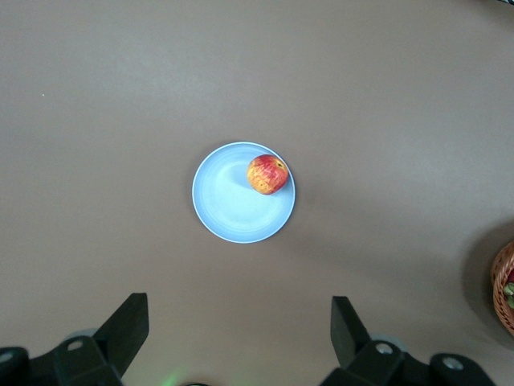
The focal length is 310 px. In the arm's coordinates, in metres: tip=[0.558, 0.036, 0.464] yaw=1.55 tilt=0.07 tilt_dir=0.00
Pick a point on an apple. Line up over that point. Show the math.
Apple: pixel (267, 172)
Spot straight below the gripper: (254, 191)
Gap right in the image ≈ 0.025 m
Gap up in the image ≈ 0.045 m
Image right, in the arm's axes = (cos(yaw), sin(yaw)) = (cos(1.55), sin(1.55)) = (0.021, 1.000)
Image up, in the arm's axes = (-sin(yaw), cos(yaw)) = (-1.000, 0.021)
Move = gap right × image right + gap up × image up = 0.025 × (0.021, 1.000) + 0.045 × (-1.000, 0.021) = (-0.044, 0.026) m
New position = tip + move = (0.558, 0.036) + (-0.044, 0.026) = (0.514, 0.062) m
Length of the move = √((-0.044)² + 0.026²) = 0.051 m
Lined up already (within 0.02 m)? 0.051 ≥ 0.02, so no
